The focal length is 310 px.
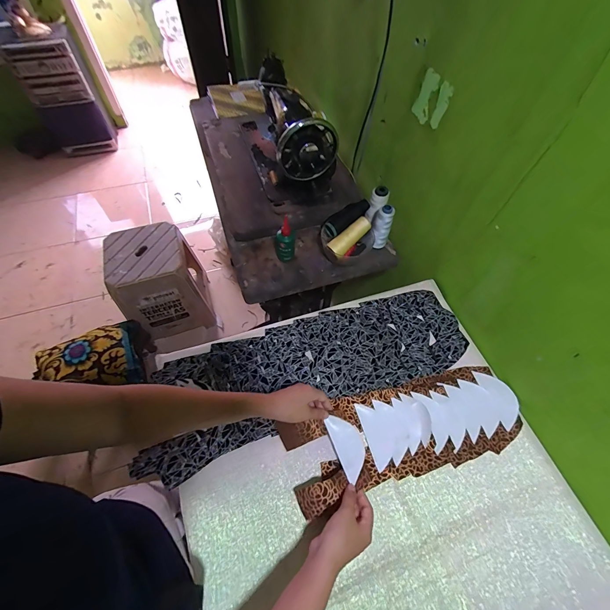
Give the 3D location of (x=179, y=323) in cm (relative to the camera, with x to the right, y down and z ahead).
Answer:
(-55.9, 8.3, 137.6)

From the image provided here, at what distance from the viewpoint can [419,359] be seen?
24.27 inches

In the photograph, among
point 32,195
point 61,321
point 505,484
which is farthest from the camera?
point 32,195

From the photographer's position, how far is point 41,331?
1.366m

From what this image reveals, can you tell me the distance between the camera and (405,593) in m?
0.438

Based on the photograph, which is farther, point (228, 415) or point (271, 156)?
point (271, 156)

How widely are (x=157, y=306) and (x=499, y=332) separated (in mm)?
1153

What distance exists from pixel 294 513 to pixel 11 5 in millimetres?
2584

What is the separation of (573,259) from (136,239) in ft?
4.280

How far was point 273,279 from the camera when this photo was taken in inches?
28.24

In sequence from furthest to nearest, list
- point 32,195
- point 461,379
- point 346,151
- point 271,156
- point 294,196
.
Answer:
point 32,195, point 346,151, point 271,156, point 294,196, point 461,379

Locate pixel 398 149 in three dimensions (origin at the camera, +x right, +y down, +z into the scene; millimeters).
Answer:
(230, -384, 764)

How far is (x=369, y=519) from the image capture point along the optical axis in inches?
17.30

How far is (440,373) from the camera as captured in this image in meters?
0.605

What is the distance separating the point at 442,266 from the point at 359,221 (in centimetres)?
21.3

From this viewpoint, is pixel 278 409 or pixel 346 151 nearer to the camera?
pixel 278 409

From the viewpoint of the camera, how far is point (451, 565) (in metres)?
0.454

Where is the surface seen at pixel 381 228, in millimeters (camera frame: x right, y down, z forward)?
(178, -178, 719)

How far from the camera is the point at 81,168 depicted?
2.046m

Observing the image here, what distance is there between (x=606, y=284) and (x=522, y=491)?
350mm

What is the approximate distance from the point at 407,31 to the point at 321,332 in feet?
2.004

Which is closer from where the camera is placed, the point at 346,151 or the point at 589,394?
the point at 589,394

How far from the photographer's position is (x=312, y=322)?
631mm
